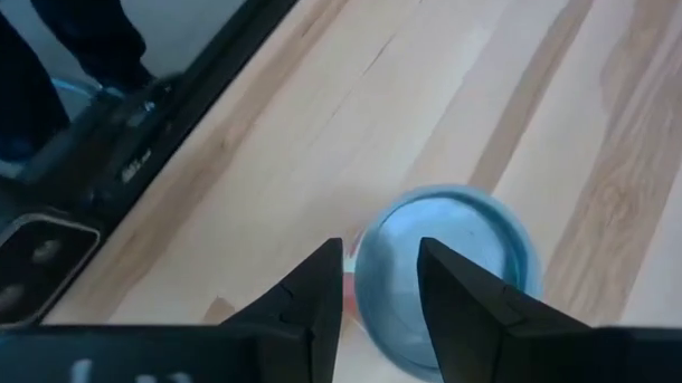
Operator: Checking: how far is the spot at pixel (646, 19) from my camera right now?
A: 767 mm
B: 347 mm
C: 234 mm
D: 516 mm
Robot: C
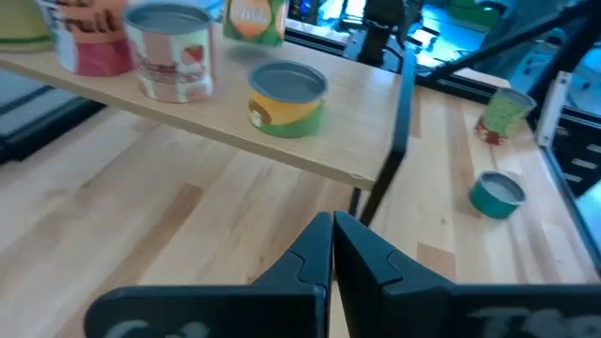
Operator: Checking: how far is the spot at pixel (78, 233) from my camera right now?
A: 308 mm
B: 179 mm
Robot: A
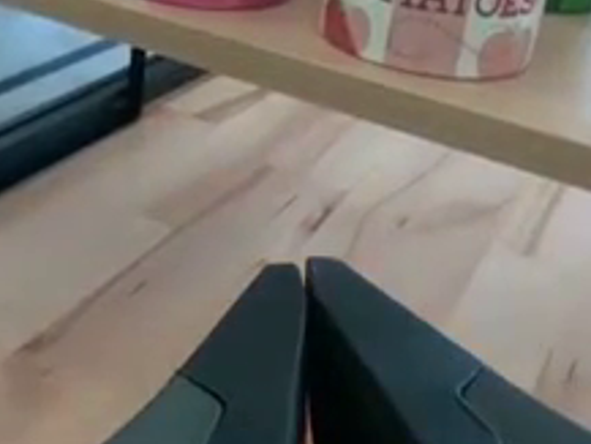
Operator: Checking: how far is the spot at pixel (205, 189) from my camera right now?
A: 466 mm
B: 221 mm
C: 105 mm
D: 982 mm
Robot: A
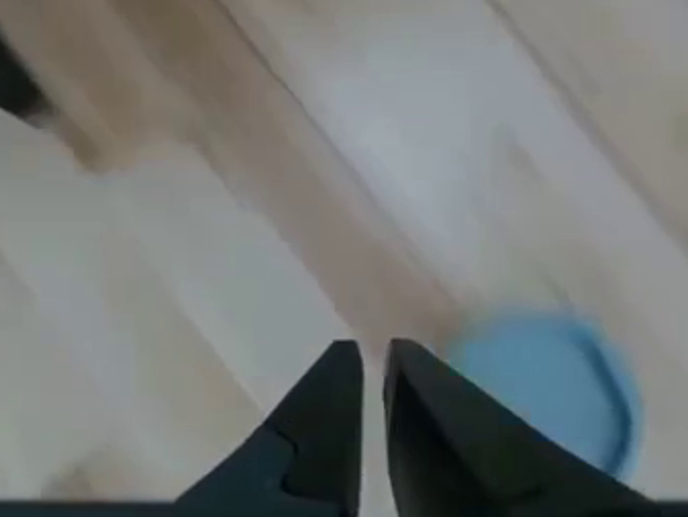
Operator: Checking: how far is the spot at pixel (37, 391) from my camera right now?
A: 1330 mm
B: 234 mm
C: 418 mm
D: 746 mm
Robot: B
